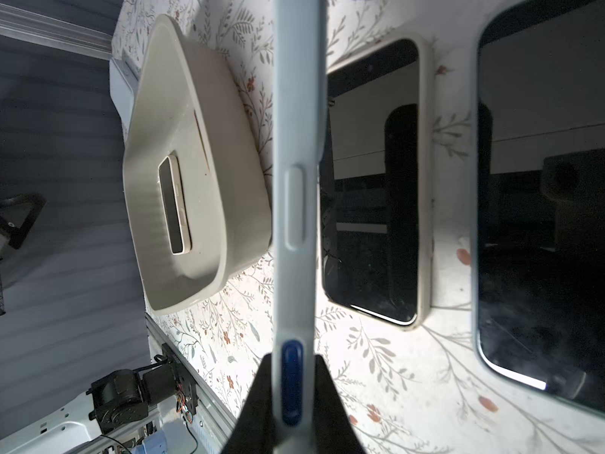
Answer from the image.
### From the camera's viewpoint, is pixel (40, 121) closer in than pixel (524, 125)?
no

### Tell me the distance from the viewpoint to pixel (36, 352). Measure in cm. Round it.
around 61 centimeters

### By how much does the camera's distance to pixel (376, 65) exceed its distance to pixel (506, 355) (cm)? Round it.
around 2 centimeters

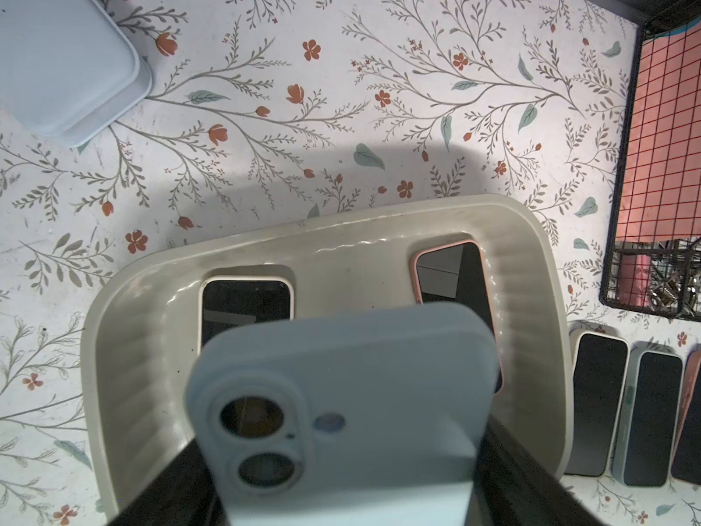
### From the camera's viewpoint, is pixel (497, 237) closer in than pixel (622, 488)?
yes

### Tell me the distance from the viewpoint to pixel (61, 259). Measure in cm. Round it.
around 23 centimeters

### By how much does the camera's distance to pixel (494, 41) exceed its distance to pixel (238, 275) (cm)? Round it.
around 5 centimeters

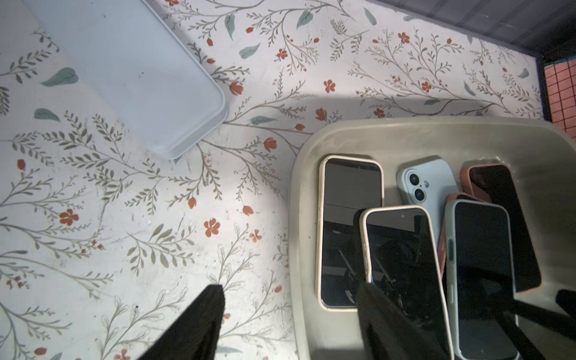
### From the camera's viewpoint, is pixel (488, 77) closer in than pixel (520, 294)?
no

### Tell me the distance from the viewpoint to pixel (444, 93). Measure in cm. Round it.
around 29 centimeters

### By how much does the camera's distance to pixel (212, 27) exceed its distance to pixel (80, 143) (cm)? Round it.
around 5 centimeters

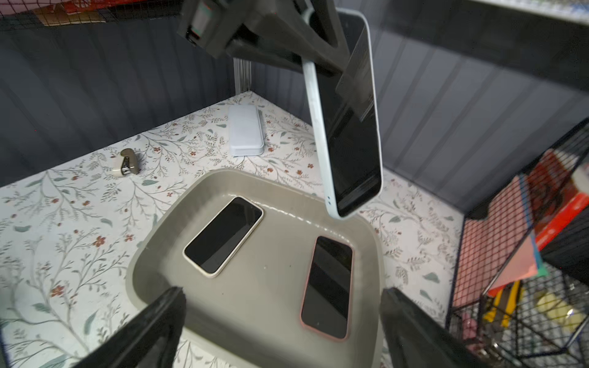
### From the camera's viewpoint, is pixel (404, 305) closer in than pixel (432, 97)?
yes

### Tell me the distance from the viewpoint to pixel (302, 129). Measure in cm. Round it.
around 66 centimeters

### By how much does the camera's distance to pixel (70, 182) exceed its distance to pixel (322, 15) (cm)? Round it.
around 31 centimeters

